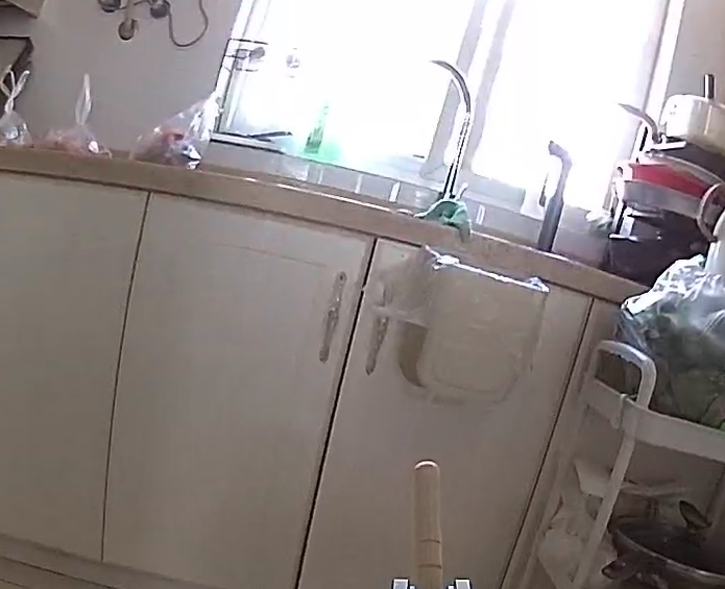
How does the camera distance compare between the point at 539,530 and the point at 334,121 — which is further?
the point at 334,121

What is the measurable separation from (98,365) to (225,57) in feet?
2.80

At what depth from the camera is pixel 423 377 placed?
2.962 feet

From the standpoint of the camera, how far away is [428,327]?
2.920ft

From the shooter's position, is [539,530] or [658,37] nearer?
[539,530]

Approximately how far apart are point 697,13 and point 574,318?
113.0 cm

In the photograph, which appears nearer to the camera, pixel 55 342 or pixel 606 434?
pixel 606 434

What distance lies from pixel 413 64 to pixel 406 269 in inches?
32.93

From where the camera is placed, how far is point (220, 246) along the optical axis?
0.99m

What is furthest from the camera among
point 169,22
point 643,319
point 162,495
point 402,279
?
point 169,22

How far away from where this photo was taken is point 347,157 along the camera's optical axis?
1.58m

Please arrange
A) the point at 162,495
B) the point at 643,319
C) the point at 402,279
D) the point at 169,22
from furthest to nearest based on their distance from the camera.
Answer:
the point at 169,22, the point at 162,495, the point at 402,279, the point at 643,319

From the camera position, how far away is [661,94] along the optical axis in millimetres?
1533

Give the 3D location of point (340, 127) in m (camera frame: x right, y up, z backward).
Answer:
(-0.059, 0.420, -1.574)

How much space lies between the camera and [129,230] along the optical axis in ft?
3.24

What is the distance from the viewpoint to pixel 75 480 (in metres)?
1.03

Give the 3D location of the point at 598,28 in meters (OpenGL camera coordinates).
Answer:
(0.613, 0.762, -1.584)

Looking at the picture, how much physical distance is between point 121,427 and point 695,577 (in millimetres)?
947

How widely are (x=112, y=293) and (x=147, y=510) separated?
1.245 ft

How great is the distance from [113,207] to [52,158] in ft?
0.48

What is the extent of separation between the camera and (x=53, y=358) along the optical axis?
3.281 feet

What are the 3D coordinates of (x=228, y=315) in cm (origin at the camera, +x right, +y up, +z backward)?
(-21.0, -2.8, -100.3)

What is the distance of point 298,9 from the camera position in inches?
61.07
